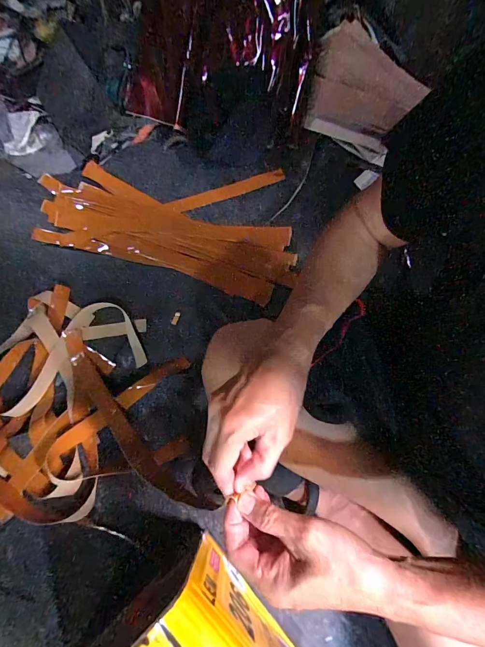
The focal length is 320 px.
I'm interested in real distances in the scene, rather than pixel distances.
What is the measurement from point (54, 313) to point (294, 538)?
1.797 ft

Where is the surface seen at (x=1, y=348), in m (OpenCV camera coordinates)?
(-0.427, 0.045, 0.575)

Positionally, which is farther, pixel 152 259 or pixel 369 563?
pixel 152 259

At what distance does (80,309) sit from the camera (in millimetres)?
613

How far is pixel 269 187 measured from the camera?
2.232 feet

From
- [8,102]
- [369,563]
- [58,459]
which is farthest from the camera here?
[8,102]

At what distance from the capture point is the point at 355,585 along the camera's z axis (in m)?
0.241

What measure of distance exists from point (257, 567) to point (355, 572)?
0.075 metres

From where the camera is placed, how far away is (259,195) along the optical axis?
2.238ft

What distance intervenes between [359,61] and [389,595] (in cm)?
88.1

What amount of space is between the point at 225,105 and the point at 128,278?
0.439m

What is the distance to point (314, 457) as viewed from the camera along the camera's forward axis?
400 mm

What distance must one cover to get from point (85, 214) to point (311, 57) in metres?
0.561

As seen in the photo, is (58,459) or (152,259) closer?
(58,459)

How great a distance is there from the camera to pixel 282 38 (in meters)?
0.647

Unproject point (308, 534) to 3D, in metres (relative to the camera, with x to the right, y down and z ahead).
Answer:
(0.052, 0.167, 0.258)

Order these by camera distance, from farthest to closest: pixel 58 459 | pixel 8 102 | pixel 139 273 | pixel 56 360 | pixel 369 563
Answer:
pixel 8 102 > pixel 139 273 > pixel 56 360 > pixel 58 459 > pixel 369 563

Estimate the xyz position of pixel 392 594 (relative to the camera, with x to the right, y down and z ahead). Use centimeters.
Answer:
(11.2, 20.1, 24.2)

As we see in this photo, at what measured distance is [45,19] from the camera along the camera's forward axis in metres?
0.792

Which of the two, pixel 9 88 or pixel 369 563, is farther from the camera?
pixel 9 88

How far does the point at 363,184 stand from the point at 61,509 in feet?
2.526

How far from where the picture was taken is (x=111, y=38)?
2.497ft

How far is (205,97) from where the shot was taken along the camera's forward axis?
700 millimetres
